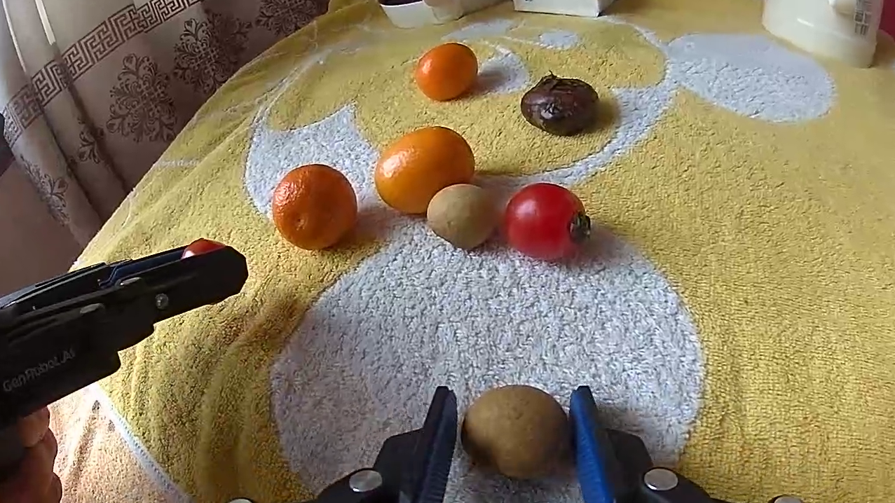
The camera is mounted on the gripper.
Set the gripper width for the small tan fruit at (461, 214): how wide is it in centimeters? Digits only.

2.7

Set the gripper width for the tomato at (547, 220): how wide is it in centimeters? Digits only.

3.1

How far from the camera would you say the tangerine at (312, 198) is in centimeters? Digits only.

16.8

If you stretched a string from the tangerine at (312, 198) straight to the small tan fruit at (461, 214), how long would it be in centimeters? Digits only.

6.7

